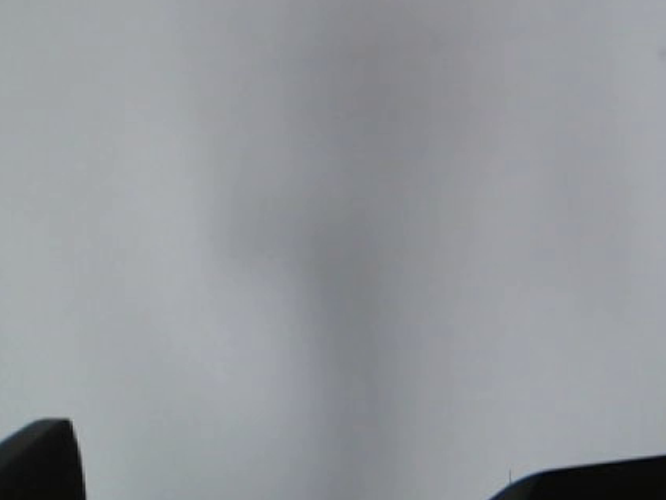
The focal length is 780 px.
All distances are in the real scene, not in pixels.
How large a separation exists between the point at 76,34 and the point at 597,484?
1.400 feet

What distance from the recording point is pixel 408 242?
317 millimetres

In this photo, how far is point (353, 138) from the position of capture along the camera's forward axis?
0.313m

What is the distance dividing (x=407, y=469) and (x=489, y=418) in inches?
1.60

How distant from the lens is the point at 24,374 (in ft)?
1.041

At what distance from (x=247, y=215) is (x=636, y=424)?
0.611 feet

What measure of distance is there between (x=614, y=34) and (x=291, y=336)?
0.585ft

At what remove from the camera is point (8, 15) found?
1.002 feet

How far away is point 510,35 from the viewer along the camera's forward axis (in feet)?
1.020

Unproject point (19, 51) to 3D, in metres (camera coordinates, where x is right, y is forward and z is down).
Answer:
(-0.118, 0.307, -0.075)

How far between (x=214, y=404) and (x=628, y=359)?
0.571 ft

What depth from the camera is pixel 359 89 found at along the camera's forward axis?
0.311m

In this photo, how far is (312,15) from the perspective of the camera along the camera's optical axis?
30.8cm

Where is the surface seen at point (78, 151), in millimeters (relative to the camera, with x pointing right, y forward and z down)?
(-98, 310, -38)

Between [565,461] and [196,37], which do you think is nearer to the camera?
[196,37]

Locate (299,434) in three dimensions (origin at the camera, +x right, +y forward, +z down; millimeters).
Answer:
(-14, 322, 76)

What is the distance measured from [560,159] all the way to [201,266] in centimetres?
15.2

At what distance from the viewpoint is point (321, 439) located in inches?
12.70

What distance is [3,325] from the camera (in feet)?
1.034
